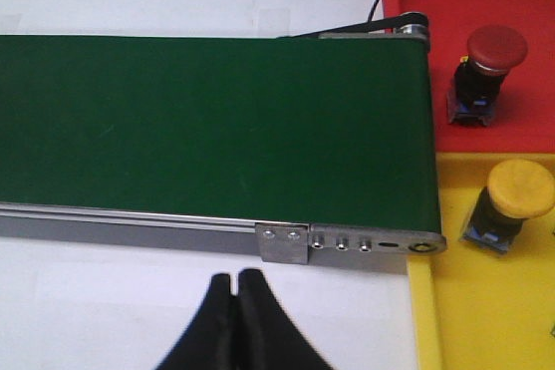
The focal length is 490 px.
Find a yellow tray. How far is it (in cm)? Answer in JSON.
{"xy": [485, 348], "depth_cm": 32.3}
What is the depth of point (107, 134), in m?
0.354
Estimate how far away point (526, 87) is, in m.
0.409
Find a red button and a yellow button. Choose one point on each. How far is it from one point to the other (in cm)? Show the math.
Red button: at (490, 62), depth ≈ 33.4 cm
Yellow button: at (514, 198), depth ≈ 28.9 cm
Difference in the image plane ≈ 9.0 cm
Depth difference = 33.4 − 28.9 = 4.5 cm
Distance = √(difference in the image plane² + depth difference²) = √(9.0² + 4.5²) = 10.1 cm
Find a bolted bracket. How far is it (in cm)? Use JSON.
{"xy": [346, 241], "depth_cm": 30.5}
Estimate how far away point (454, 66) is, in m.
0.427
